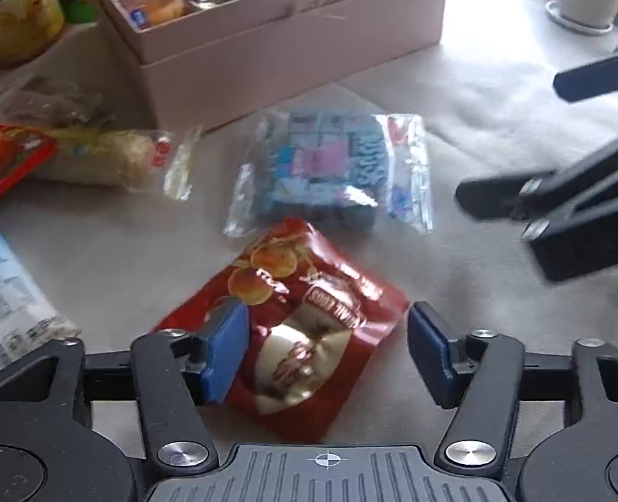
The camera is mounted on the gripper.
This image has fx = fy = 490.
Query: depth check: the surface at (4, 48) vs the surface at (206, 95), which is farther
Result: surface at (4, 48)
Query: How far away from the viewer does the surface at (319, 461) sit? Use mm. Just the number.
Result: 65
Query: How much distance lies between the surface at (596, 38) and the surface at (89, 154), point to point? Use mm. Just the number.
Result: 1833
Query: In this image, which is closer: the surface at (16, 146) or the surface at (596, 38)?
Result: surface at (16, 146)
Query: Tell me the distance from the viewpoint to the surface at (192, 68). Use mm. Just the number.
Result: 225
